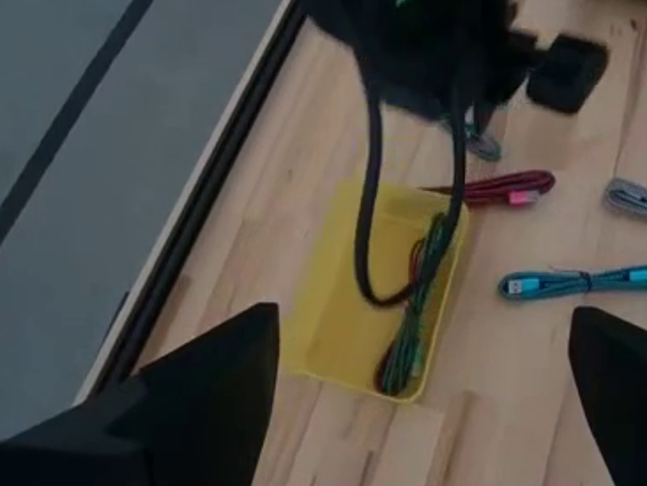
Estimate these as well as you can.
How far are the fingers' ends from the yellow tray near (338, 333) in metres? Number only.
0.443

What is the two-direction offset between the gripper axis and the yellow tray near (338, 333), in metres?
left 0.055, down 0.215

